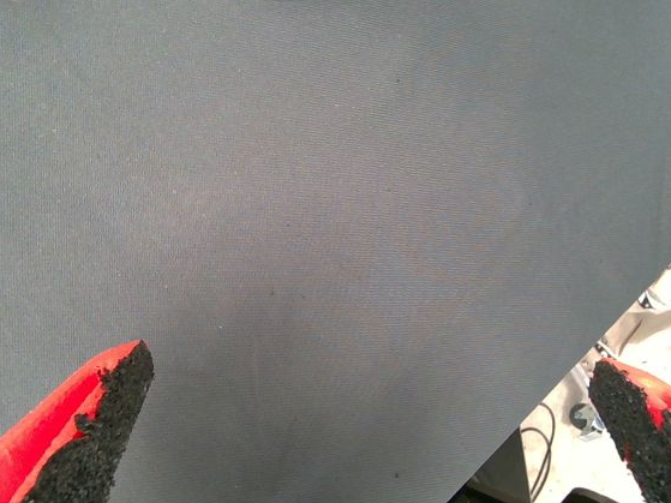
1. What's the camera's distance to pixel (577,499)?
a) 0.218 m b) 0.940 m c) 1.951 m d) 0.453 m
d
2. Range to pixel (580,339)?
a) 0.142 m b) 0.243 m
b
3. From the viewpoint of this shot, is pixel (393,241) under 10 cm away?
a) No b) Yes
a
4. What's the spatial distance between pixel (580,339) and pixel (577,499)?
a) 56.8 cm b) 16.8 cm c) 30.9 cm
c
